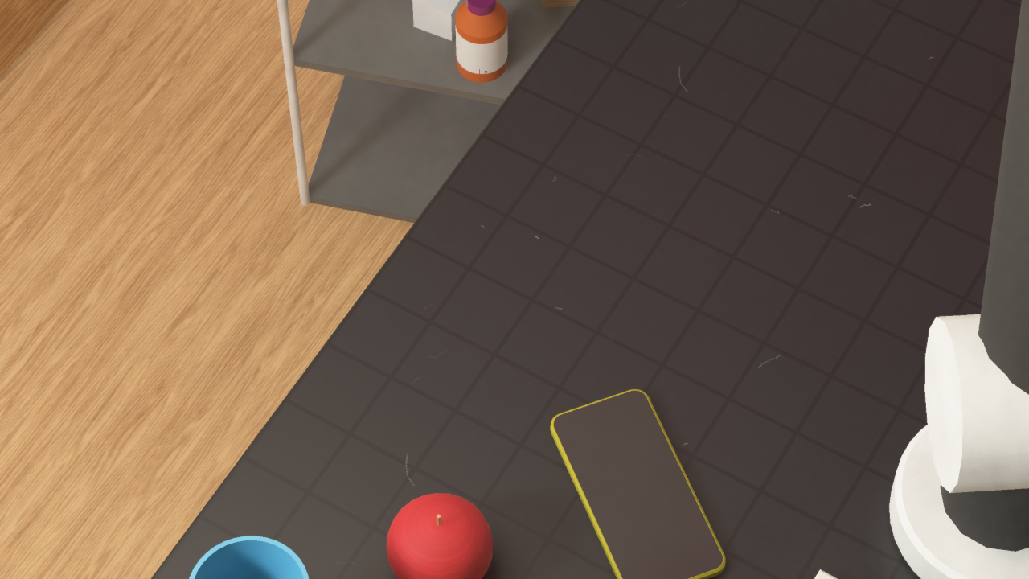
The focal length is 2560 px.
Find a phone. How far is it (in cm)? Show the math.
Position in the image: (636, 490)
Opposite edges: (589, 516), (685, 473)
Size in the image = √((685 - 589)² + (516 - 473)²) = 105 px
Actual size ≈ 7.2 cm
Distance = focal length × actual size / size in the image = 2560 × 7.2 / 105 = 175.5 cm
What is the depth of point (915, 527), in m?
1.663
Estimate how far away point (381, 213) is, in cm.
292.6
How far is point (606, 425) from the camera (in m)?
1.733
